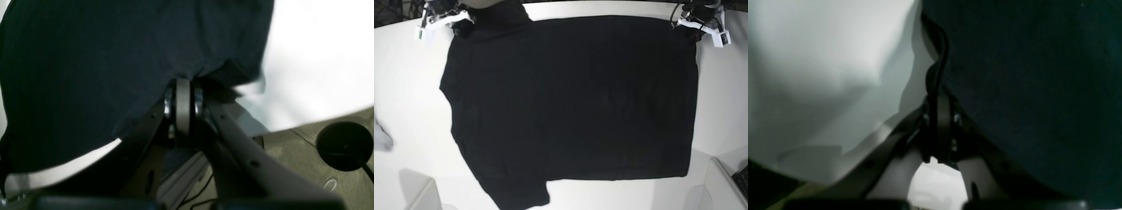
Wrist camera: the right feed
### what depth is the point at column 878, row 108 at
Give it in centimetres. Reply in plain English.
Depth: 16.5 centimetres.

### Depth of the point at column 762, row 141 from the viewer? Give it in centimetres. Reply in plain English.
Its depth is about 14.4 centimetres.

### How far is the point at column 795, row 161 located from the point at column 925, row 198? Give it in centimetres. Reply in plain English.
13.4 centimetres

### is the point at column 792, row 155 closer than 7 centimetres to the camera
no

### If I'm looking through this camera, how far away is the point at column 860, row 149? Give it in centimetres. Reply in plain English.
Depth: 16.1 centimetres.

